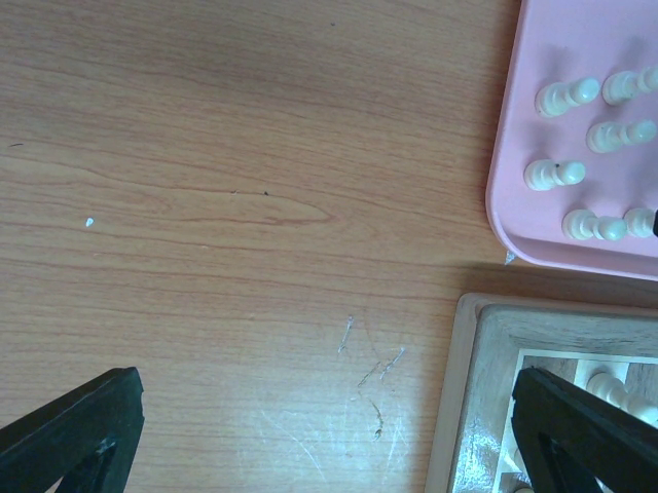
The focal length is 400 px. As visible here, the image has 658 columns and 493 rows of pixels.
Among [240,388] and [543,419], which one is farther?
[240,388]

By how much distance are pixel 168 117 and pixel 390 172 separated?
10.4cm

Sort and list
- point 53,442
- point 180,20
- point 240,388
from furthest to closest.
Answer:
point 240,388 > point 180,20 > point 53,442

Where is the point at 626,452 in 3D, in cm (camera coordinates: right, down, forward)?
(4.6, 3.1, 6.0)

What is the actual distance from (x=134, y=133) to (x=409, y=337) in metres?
0.163

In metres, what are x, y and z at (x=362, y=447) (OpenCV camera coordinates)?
(0.020, 0.105, 0.211)

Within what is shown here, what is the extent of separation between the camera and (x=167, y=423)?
0.631ft

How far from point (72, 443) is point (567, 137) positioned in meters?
0.234

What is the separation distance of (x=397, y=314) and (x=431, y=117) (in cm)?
9.9

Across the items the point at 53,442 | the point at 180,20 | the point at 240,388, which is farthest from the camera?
the point at 240,388

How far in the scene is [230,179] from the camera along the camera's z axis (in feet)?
0.601

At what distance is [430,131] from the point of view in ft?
0.641

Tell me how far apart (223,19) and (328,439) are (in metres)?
0.207

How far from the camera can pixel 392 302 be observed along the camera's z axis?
0.203 meters

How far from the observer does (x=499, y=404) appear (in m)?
0.192

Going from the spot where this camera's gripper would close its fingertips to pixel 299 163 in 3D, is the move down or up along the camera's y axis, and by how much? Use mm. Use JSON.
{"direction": "up", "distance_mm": 74}

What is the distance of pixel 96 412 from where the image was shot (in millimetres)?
77

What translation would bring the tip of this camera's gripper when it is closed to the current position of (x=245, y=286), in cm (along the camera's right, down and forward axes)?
(-3.8, -1.7, 9.5)

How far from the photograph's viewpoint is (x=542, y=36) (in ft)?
0.640

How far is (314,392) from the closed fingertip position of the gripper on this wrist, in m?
0.114

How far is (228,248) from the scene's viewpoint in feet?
0.613

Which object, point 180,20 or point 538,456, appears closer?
point 538,456

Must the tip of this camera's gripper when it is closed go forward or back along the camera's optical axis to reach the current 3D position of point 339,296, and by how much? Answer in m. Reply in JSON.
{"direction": "forward", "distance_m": 0.103}

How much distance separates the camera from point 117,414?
84 millimetres

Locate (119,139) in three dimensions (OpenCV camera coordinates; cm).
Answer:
(-8.9, -4.8, 17.3)

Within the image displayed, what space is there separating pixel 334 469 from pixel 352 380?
0.050 m

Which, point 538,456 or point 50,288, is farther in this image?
point 50,288
